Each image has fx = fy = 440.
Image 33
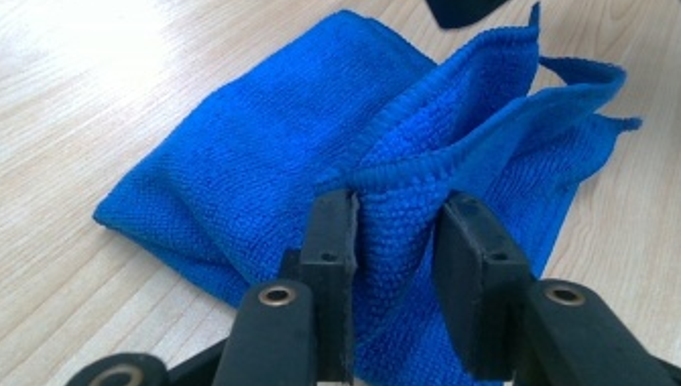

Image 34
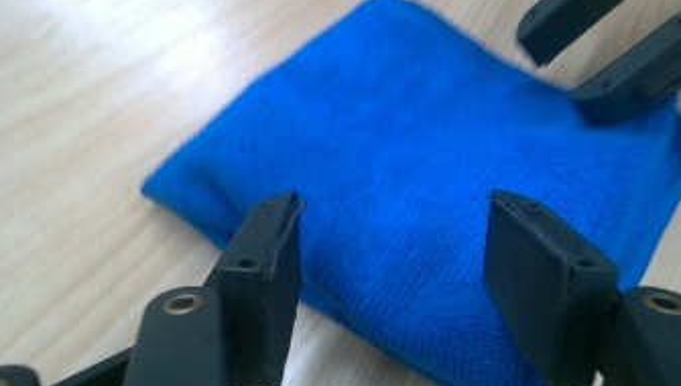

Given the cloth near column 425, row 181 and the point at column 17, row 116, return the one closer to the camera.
the cloth near column 425, row 181
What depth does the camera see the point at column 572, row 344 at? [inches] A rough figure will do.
roughly 3 inches
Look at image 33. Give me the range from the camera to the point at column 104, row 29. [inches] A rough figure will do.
roughly 9 inches
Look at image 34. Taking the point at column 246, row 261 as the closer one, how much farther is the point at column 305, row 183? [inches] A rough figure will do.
roughly 3 inches
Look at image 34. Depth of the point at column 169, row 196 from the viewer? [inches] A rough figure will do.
roughly 6 inches
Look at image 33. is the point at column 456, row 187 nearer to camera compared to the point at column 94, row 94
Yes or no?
yes
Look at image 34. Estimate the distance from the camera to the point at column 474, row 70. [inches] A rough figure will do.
roughly 8 inches
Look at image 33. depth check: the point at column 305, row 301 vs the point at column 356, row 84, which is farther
the point at column 356, row 84
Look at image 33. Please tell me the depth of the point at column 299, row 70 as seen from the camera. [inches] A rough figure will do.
roughly 7 inches
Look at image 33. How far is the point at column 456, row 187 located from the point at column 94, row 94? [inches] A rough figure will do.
roughly 7 inches
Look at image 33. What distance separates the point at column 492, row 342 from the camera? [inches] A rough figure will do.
roughly 3 inches
